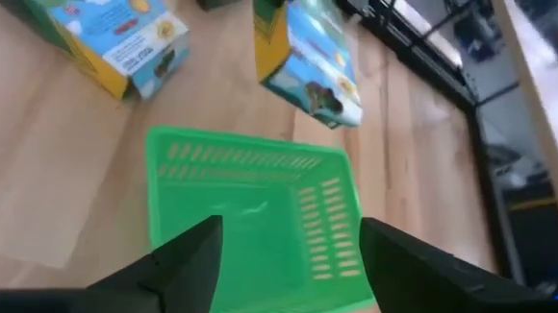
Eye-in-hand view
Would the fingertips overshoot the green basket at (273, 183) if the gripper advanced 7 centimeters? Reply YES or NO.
NO
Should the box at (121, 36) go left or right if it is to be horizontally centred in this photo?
right
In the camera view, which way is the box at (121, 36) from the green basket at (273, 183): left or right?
left
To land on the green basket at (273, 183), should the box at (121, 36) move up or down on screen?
down
